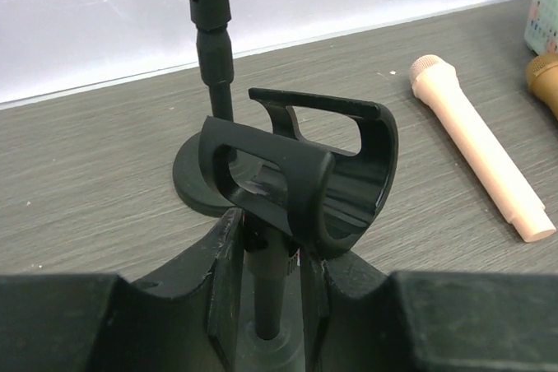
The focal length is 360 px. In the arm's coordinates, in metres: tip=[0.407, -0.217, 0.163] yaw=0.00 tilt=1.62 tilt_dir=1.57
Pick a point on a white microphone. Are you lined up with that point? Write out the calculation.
White microphone: at (437, 90)
Spot straight below the gripper: (270, 337)
Error right in the image ≈ 0.180 m
Error up in the image ≈ 0.244 m
Image right, in the arm's axes = (cos(yaw), sin(yaw)) = (cos(0.00), sin(0.00)) = (1.000, 0.000)
Image up, in the arm's axes = (-sin(yaw), cos(yaw)) = (0.000, 1.000)
Move = error right · image right + error up · image up = 0.180 · (1.000, 0.000) + 0.244 · (0.000, 1.000) = (0.180, 0.244) m
New position = tip + move = (0.407, -0.217) + (0.180, 0.244) = (0.587, 0.027) m
Distance to move = √(0.180² + 0.244²) = 0.303 m
Lined up (within 0.02 m)? 0.303 ≥ 0.02, so no
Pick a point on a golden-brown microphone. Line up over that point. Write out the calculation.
Golden-brown microphone: at (554, 79)
Spot straight below the gripper: (270, 337)
Error right in the image ≈ 0.319 m
Error up in the image ≈ 0.263 m
Image right, in the arm's axes = (cos(yaw), sin(yaw)) = (cos(0.00), sin(0.00)) = (1.000, 0.000)
Image up, in the arm's axes = (-sin(yaw), cos(yaw)) = (0.000, 1.000)
Move = error right · image right + error up · image up = 0.319 · (1.000, 0.000) + 0.263 · (0.000, 1.000) = (0.319, 0.263) m
New position = tip + move = (0.407, -0.217) + (0.319, 0.263) = (0.726, 0.046) m
Distance to move = √(0.319² + 0.263²) = 0.413 m
Lined up already (within 0.02 m)? 0.413 ≥ 0.02, so no
